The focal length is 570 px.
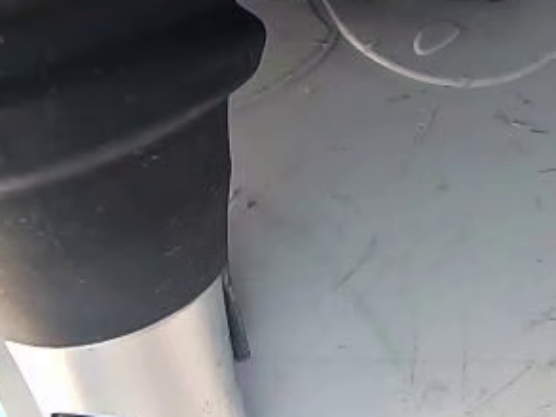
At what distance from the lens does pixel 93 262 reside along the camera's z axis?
0.205 ft

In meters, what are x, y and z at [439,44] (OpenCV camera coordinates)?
(0.024, -0.024, 0.085)

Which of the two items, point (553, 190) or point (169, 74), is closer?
point (169, 74)

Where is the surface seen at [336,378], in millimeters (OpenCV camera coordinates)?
(8, 24, 81)

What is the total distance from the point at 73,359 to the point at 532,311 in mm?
60

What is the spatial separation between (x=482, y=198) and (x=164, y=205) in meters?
0.04

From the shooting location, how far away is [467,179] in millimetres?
79

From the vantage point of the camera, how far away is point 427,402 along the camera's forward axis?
3.21 inches

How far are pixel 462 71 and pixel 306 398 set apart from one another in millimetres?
52

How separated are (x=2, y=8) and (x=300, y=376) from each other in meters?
0.06

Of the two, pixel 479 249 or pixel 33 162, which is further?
pixel 479 249

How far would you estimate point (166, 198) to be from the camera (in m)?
0.06

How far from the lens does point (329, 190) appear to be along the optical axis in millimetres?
80

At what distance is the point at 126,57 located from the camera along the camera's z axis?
52 millimetres

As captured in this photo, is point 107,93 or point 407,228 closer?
point 107,93

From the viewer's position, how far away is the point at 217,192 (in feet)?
0.22

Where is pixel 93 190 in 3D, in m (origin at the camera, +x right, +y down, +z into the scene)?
(-0.019, -0.002, 0.058)

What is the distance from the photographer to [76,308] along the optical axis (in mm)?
65

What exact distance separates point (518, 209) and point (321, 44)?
0.04 m

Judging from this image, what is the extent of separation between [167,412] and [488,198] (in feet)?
0.17

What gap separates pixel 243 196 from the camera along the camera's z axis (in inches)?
3.19
